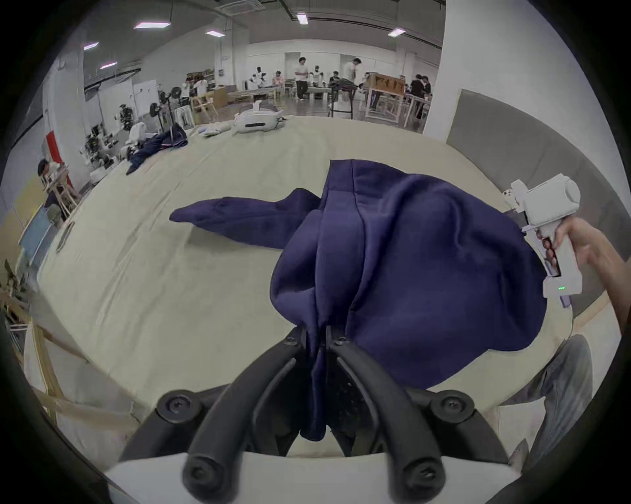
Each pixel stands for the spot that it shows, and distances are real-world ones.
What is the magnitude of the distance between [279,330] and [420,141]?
3.083 feet

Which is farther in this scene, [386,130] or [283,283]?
[386,130]

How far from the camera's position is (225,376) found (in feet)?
0.448

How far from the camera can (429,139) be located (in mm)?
764

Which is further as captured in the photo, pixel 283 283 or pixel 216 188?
pixel 216 188

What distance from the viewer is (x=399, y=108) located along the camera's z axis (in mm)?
3187

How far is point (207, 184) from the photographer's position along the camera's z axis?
335 mm

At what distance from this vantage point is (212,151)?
458 mm

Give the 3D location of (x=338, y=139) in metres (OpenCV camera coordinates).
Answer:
(0.072, -0.365, 0.526)

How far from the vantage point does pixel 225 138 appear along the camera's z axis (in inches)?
21.06

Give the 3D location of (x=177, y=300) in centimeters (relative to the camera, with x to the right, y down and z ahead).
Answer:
(-16.4, 5.7, 17.9)

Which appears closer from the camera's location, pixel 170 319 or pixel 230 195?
pixel 170 319

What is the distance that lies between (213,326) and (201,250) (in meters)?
0.114

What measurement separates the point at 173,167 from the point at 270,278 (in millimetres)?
498

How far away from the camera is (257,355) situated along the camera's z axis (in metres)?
0.153

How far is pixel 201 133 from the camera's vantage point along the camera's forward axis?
646 mm

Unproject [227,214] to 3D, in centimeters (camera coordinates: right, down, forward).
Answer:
(-11.8, -5.1, 23.0)

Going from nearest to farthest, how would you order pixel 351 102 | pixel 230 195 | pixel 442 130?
pixel 230 195, pixel 442 130, pixel 351 102

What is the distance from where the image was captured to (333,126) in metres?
0.653

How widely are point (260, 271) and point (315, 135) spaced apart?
0.532m

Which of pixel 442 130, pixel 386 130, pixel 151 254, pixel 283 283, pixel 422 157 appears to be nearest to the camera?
pixel 283 283

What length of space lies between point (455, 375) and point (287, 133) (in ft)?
2.383

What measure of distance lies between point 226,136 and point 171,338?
681mm
